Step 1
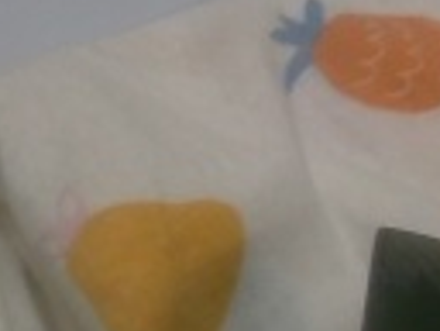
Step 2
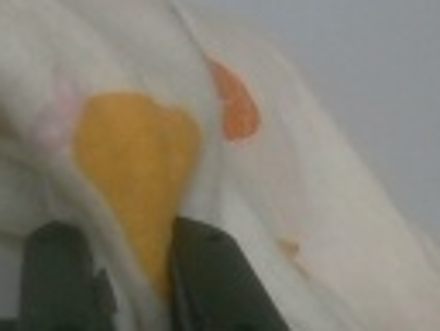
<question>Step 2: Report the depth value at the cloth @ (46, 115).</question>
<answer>About 0.095 m.</answer>
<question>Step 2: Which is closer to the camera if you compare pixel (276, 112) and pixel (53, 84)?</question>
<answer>Pixel (53, 84).</answer>
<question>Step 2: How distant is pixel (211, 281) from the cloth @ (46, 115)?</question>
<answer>About 0.030 m.</answer>
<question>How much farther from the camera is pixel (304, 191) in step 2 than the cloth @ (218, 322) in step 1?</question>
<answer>0.074 m.</answer>
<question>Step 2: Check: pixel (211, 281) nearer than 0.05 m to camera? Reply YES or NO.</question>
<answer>NO.</answer>
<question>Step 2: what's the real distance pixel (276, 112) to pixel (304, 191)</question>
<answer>About 0.023 m.</answer>
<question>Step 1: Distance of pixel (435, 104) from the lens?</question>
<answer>About 0.159 m.</answer>
